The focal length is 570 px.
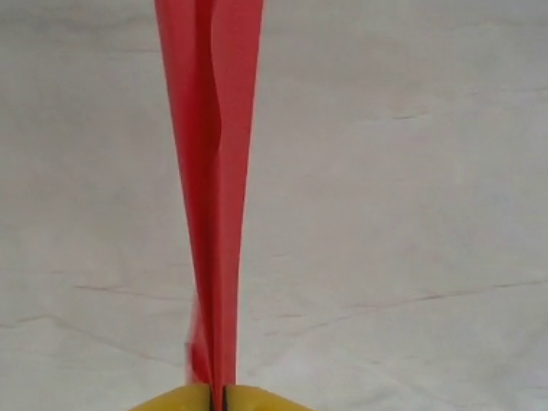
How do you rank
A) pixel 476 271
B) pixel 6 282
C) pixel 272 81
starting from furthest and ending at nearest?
pixel 476 271 > pixel 272 81 > pixel 6 282

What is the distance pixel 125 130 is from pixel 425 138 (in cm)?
13.2

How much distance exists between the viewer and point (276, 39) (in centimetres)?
24.3

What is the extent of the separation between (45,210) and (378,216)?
5.52 inches

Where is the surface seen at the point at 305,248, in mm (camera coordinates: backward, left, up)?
(-245, -13, -18)

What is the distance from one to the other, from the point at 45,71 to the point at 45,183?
1.76 inches

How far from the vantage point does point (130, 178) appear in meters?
0.227

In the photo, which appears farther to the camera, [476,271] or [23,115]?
[476,271]

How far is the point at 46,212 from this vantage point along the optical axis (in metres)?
0.218

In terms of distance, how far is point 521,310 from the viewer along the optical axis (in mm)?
271

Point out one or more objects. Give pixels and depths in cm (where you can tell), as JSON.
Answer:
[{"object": "table", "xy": [514, 143], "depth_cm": 27.1}, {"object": "red paper sheet", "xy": [213, 143]}]

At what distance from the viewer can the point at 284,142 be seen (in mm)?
243

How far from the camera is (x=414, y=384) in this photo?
0.256m

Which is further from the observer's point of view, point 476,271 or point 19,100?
point 476,271

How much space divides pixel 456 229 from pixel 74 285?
167 millimetres

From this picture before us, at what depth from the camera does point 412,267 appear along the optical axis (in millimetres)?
257

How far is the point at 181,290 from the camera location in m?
0.231

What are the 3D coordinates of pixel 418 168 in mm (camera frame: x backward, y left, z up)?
(-259, -63, 16)
